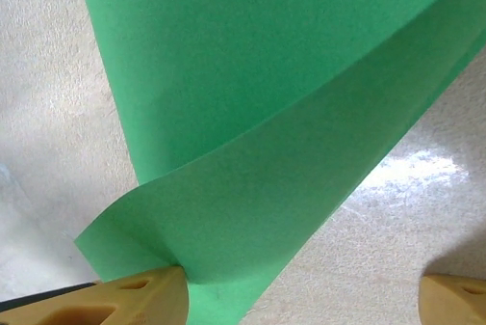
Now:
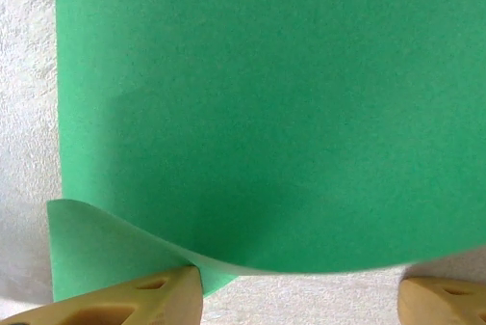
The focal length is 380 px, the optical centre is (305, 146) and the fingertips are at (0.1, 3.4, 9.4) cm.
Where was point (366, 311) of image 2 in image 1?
[392, 305]
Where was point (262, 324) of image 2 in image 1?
[302, 315]
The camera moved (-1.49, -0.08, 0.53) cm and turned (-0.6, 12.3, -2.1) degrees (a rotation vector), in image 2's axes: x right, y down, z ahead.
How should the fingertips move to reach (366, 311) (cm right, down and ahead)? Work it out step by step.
Match in image 1: (392, 305)
Lens distortion: small
With the camera's turn undone = (392, 305) rotated by (0.6, -12.3, 2.1) degrees = (303, 298)
Parallax in x = 303 − 366 = -63 px
Pixels from centre = 303 − 305 = -2 px
Depth = (focal length × move right − pixels from centre × move ahead) ÷ parallax = (380 × (-1.49) − (-2) × 0.53) ÷ (-63) = (-566.2 − (-1.06)) ÷ (-63) = -565.14 ÷ (-63) = 9.0 cm
Right of the camera = (x − centre x) × depth ÷ focal length = (366 − 305) × 9.0 ÷ 380 = 1.4 cm
Down from the camera = (y − centre y) × depth ÷ focal length = (311 − 146) × 9.0 ÷ 380 = 3.9 cm
From the fingertips = (right, down, depth) − fingertips = (1.4, 3.9, 9.0) − (0.1, 3.4, 9.4) = (1.3, 0.5, -0.4) cm
Would closing now pinch that exact spot? yes
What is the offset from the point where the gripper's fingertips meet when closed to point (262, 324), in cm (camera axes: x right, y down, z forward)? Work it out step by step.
Match in image 1: (302, 315)
Lens distortion: small
With the camera's turn undone = (302, 315) rotated by (0.6, -12.3, 2.1) degrees = (213, 313)
Parallax in x = 213 − 262 = -49 px
Pixels from centre = 213 − 305 = -92 px
Depth = (focal length × move right − pixels from centre × move ahead) ÷ parallax = (380 × (-1.49) − (-92) × 0.53) ÷ (-49) = (-566.2 − (-48.76)) ÷ (-49) = -517.44 ÷ (-49) = 10.6 cm
Right of the camera = (x − centre x) × depth ÷ focal length = (262 − 305) × 10.6 ÷ 380 = -1.2 cm
Down from the camera = (y − centre y) × depth ÷ focal length = (324 − 146) × 10.6 ÷ 380 = 5.0 cm
From the fingertips = (right, down, depth) − fingertips = (-1.2, 5.0, 10.6) − (0.1, 3.4, 9.4) = (-1.3, 1.6, 1.2) cm
Would closing now pinch that exact spot? no
